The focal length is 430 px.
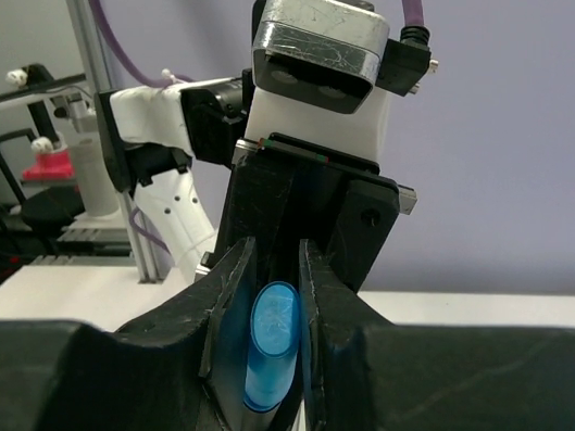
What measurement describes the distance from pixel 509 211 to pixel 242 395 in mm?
691

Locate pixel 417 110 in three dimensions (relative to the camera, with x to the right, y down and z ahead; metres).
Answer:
(0.197, -0.159, 0.633)

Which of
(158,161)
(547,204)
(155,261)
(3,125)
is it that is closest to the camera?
(158,161)

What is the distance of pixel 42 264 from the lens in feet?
2.979

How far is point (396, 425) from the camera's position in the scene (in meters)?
0.030

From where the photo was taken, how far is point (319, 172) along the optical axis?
0.533 ft

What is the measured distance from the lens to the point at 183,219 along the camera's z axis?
0.483 metres

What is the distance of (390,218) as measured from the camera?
0.162 meters

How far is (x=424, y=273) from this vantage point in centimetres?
76.8

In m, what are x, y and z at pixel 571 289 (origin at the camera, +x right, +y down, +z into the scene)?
(0.502, 0.131, 0.748)

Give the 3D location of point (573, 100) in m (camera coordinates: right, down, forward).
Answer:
(0.415, -0.167, 0.599)

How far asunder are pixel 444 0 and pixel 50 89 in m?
0.747

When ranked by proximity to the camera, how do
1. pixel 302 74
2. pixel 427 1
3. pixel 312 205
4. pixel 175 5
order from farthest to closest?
1. pixel 175 5
2. pixel 427 1
3. pixel 312 205
4. pixel 302 74

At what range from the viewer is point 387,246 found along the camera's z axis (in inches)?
29.61

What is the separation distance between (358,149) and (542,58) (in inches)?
21.96

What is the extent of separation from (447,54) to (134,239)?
611 mm

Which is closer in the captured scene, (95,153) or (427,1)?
(427,1)

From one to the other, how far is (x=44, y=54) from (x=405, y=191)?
2.397 metres

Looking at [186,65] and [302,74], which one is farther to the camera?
[186,65]

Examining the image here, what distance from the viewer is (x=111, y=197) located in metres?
1.093

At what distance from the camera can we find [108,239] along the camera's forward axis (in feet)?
3.180

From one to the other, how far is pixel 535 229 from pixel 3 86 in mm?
2497

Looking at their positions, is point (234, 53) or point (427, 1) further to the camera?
point (234, 53)
